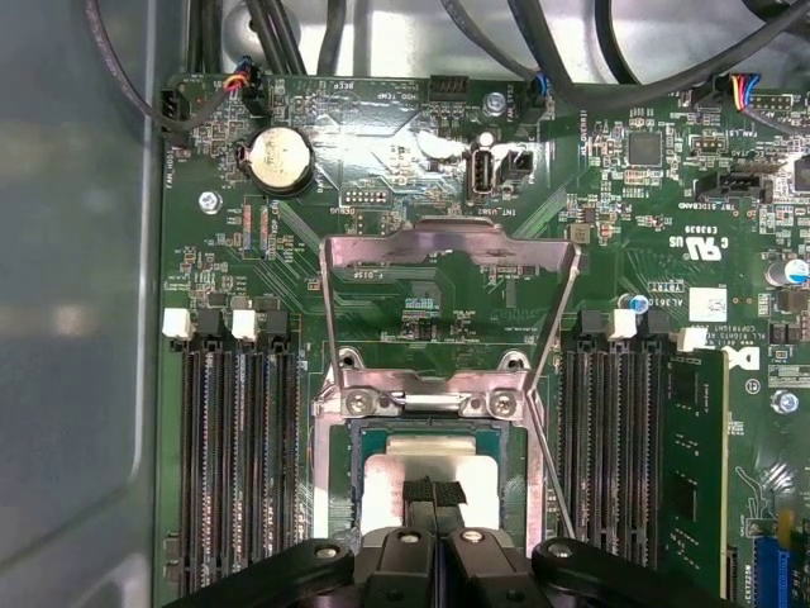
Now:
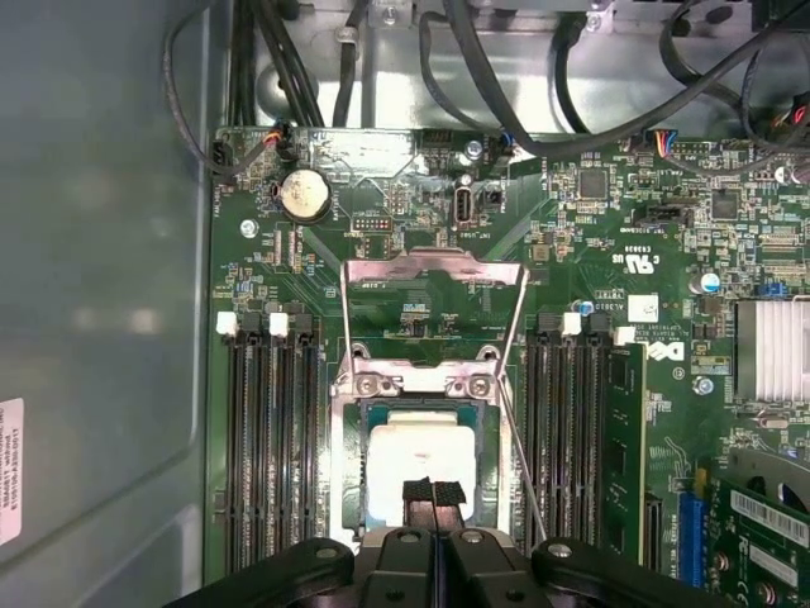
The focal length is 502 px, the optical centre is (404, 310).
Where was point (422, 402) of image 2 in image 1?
[429, 423]
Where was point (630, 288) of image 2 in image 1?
[692, 278]
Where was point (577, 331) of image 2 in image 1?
[631, 333]
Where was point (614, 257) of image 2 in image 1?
[671, 240]
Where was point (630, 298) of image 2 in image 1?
[692, 291]
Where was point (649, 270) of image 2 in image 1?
[716, 256]
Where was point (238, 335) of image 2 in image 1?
[193, 338]
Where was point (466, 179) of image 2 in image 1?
[486, 138]
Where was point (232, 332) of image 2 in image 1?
[183, 334]
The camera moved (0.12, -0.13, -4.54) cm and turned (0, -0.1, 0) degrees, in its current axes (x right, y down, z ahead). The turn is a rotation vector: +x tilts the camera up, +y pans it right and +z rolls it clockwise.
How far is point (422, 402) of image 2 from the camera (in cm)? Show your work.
Match in image 1: (429, 423)
Lens distortion: small
Corrected for the turn = (429, 423) rotated by (0, 0.1, 0) degrees = (430, 423)
Shift in y = 423 - 402 = 21 px
Pixels from centre = 423 - 310 = 113 px
Depth = (focal length × move down - pixels from centre × move ahead) / shift = (502 × (-0.13) - 113 × (-4.54)) / 21 = (-65.26 - (-513.02)) / 21 = 447.76 / 21 = 21.3 cm
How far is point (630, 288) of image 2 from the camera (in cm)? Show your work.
Match in image 1: (692, 278)
Lens distortion: small
Corrected for the turn = (692, 278) rotated by (0, 0.1, 0) degrees = (693, 278)
Shift in x = 693 - 630 = 63 px
Pixels from centre = 693 - 404 = 289 px
Depth = (focal length × move right - pixels from centre × move ahead) / shift = (502 × 0.12 - 289 × (-4.54)) / 63 = (60.24 - (-1312.06)) / 63 = 1372.3 / 63 = 21.8 cm
